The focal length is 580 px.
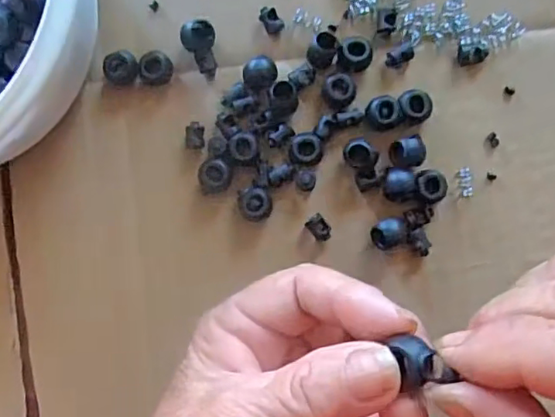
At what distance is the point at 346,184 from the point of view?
0.271 m

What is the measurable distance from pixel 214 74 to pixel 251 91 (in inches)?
0.80

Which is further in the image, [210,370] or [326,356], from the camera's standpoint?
[210,370]

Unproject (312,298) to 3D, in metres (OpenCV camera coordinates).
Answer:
(0.011, 0.030, 0.193)

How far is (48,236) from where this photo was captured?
0.273 m

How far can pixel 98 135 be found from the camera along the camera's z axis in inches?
10.66

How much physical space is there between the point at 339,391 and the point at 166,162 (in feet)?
0.477

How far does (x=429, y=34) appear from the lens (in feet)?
0.883

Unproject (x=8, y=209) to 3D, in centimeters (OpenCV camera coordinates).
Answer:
(-12.7, 0.1, 27.0)

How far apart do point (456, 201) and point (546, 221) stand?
41 mm

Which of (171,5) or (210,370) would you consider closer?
(210,370)

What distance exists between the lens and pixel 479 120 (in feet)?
0.891

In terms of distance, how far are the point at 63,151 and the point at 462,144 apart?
7.33 inches

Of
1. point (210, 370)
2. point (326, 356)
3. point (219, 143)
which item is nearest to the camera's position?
point (326, 356)

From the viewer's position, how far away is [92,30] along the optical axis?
0.258 meters

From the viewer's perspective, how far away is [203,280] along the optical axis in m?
0.269

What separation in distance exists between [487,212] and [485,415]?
5.30 inches

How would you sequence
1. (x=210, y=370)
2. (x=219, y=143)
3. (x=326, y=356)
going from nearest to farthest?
(x=326, y=356), (x=210, y=370), (x=219, y=143)

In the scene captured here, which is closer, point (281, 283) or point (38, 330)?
point (281, 283)

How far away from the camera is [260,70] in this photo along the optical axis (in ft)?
0.866

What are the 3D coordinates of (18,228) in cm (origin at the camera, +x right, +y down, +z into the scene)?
(-12.3, 0.9, 27.0)

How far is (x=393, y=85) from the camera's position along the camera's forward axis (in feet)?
0.889

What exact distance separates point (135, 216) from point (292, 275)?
10.1 cm
